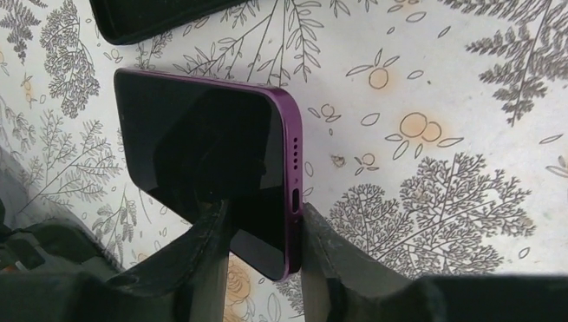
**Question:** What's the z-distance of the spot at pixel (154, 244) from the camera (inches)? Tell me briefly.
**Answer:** The depth is 9.8 inches.

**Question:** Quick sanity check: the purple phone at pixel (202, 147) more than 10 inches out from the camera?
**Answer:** no

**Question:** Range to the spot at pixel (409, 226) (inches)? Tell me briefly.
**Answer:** Roughly 6.6 inches from the viewpoint.

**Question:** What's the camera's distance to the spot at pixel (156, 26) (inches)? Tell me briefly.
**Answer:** 7.5 inches or so.

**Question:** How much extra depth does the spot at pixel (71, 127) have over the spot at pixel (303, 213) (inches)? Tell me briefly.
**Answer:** 4.5 inches more distance.

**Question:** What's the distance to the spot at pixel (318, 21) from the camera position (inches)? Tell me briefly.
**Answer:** I'd say 6.3 inches.

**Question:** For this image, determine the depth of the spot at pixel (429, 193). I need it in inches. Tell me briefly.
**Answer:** Approximately 6.3 inches.

